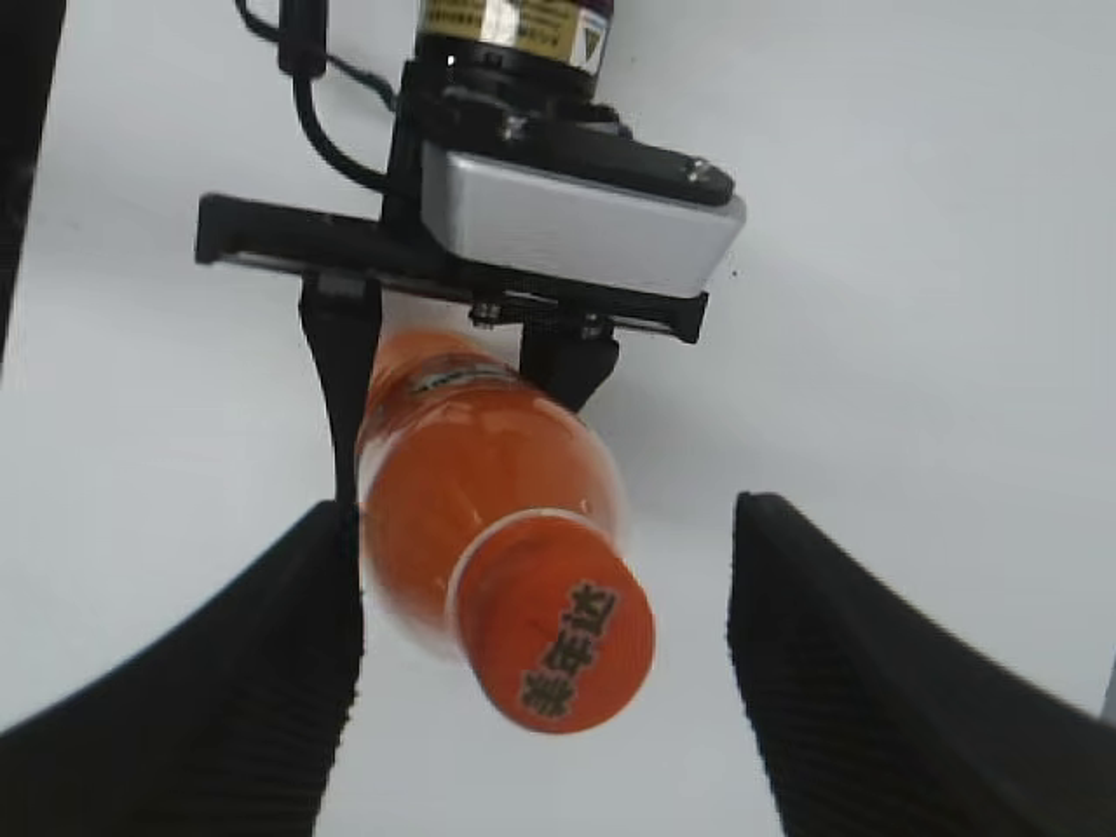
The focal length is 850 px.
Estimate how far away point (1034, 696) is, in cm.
7.3
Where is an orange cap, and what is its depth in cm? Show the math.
Location: (555, 623)
Edge pixels: (505, 525), (604, 721)
Size in the image = √((604 − 505)² + (721 − 525)²) = 220 px
True size ≈ 3.5 cm
Distance = focal length × true size / size in the image = 850 × 3.5 / 220 = 13.5 cm
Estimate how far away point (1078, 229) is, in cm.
41.7
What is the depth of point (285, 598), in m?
0.090
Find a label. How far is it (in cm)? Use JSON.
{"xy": [555, 30], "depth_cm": 23.3}
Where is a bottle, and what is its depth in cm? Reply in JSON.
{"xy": [490, 492], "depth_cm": 16.1}
